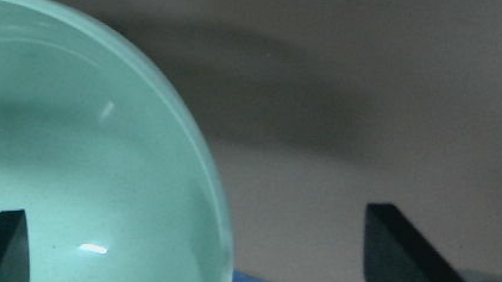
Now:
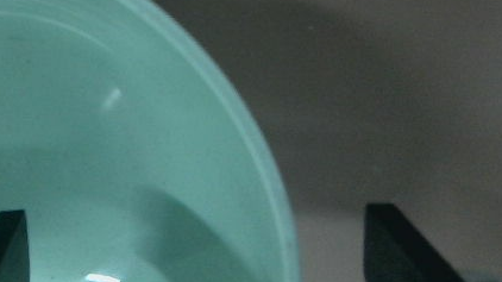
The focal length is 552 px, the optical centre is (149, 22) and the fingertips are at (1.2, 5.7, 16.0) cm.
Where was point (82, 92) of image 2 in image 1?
[83, 100]
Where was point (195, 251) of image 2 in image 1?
[165, 232]
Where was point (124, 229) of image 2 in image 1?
[112, 210]
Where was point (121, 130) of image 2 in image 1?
[113, 131]
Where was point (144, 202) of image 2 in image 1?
[129, 190]
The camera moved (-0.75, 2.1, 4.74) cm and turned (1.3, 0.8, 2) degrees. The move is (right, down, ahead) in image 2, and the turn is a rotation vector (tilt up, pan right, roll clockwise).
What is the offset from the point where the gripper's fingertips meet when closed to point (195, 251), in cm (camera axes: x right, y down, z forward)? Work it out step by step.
In image 1: (165, 232)
Lens distortion: small
With the camera's turn undone = (165, 232) rotated by (-1.3, -0.8, -2) degrees = (165, 246)
Shift in x = 165 - 195 = -30 px
Pixels from centre = 165 - 149 = 16 px
Depth = (focal length · move right - pixels from centre · move ahead) / shift = (552 · (-0.75) - 16 · 4.74) / (-30) = (-414 - 75.84) / (-30) = -489.84 / (-30) = 16.3 cm
Right of the camera = (x - centre x) · depth / focal length = (195 - 149) · 16.3 / 552 = 1.4 cm
Down from the camera = (y - centre y) · depth / focal length = (251 - 22) · 16.3 / 552 = 6.8 cm
From the fingertips = (right, down, depth) - fingertips = (1.4, 6.8, 16.3) - (1.2, 5.7, 16.0) = (0.2, 1.1, 0.3) cm
Between the fingers? maybe
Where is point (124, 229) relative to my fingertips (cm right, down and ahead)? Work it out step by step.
In image 1: (112, 210)
Lens distortion: small
With the camera's turn undone = (112, 210) rotated by (-1.3, -0.8, -2) degrees = (111, 226)
Shift in x = 111 - 124 = -13 px
Pixels from centre = 111 - 149 = -38 px
Depth = (focal length · move right - pixels from centre · move ahead) / shift = (552 · (-0.75) - (-38) · 4.74) / (-13) = (-414 - (-180.12)) / (-13) = -233.88 / (-13) = 18.0 cm
Right of the camera = (x - centre x) · depth / focal length = (124 - 149) · 18.0 / 552 = -0.8 cm
Down from the camera = (y - centre y) · depth / focal length = (229 - 22) · 18.0 / 552 = 6.8 cm
From the fingertips = (right, down, depth) - fingertips = (-0.8, 6.8, 18.0) - (1.2, 5.7, 16.0) = (-2.0, 1.1, 2.0) cm
Between the fingers? no
